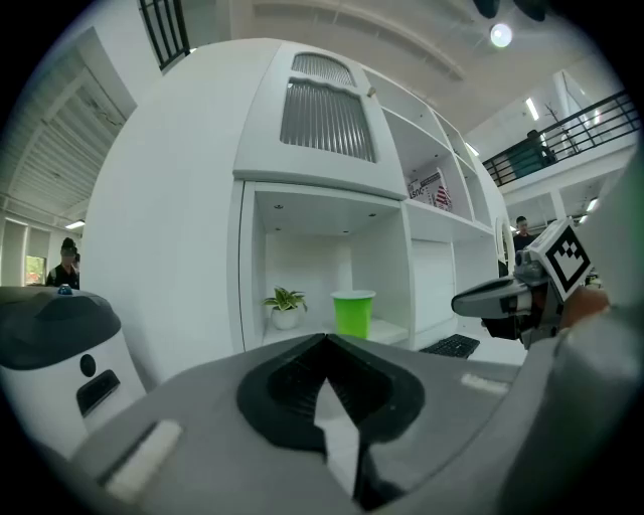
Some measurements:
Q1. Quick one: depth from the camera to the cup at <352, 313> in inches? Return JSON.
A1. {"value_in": 8}

